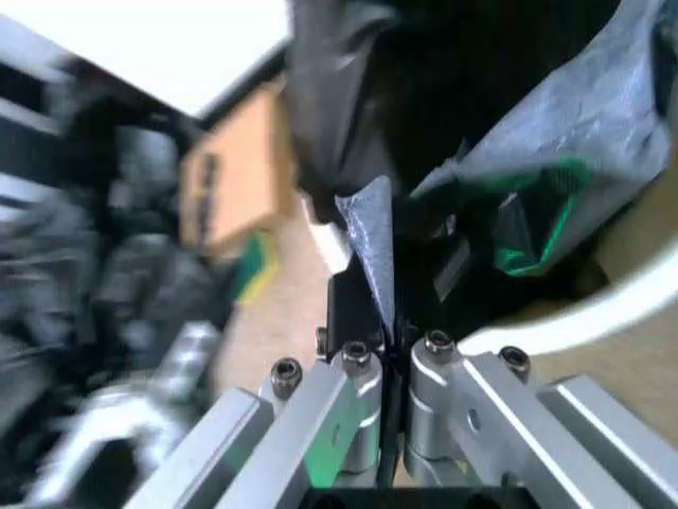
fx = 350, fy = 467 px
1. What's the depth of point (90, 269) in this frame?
Somewhere near 771 millimetres.
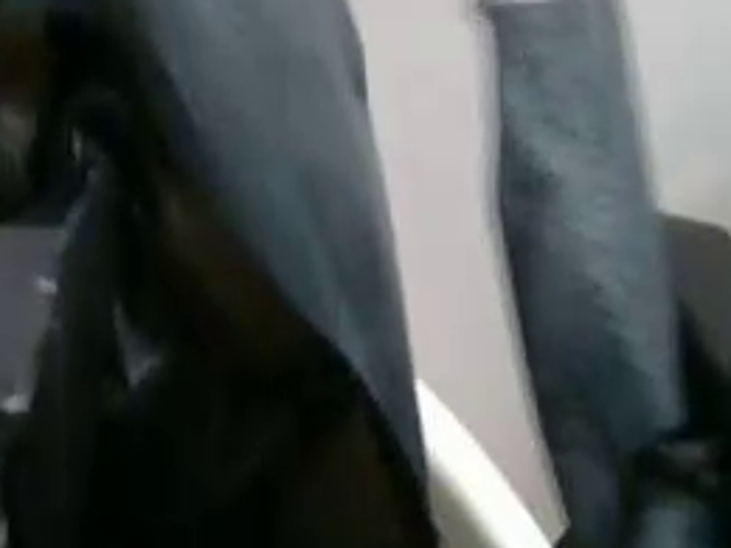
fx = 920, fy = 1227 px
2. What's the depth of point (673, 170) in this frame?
Somewhere near 455 millimetres.
